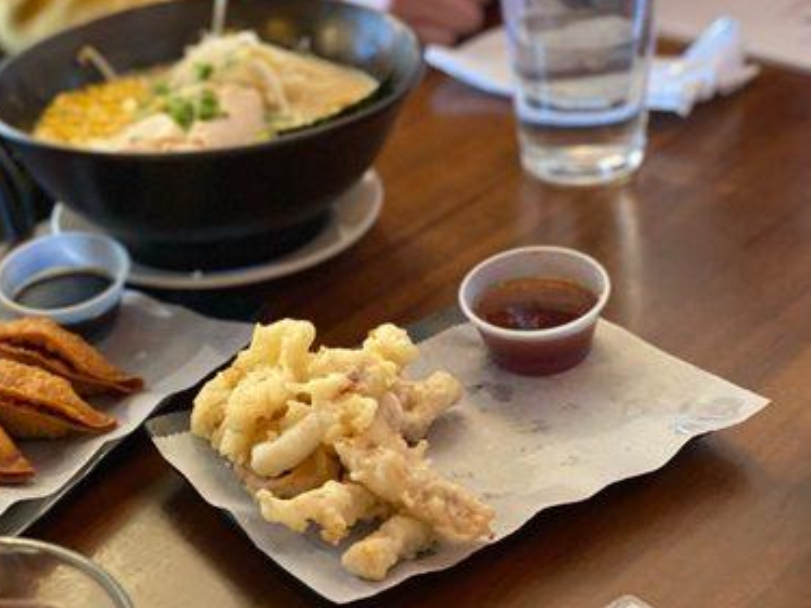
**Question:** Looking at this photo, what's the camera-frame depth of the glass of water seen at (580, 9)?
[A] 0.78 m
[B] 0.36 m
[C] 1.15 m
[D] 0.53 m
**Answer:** C

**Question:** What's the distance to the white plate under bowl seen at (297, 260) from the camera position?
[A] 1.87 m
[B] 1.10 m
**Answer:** B

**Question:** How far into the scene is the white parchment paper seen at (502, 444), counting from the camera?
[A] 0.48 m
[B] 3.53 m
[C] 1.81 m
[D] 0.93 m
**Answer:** D

